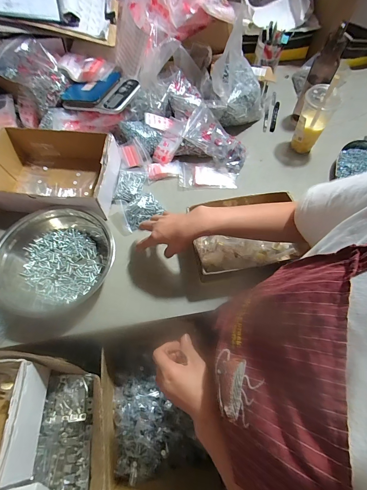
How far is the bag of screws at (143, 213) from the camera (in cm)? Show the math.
Opposite edges: (125, 223), (159, 202)
True span ~ 10.1 cm
Span in the image = sqrt((159 - 125)**2 + (223 - 202)**2) = 40 px
Focal length ~ 260 px
Distance = focal length * true span / span in the image = 260 * 10.1 / 40 = 65.7 cm
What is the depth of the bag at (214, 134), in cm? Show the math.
Opposite edges: (189, 117), (241, 169)
True span ~ 20.7 cm
Span in the image = sqrt((241 - 189)**2 + (169 - 117)**2) = 74 px
Distance = focal length * true span / span in the image = 260 * 20.7 / 74 = 72.7 cm
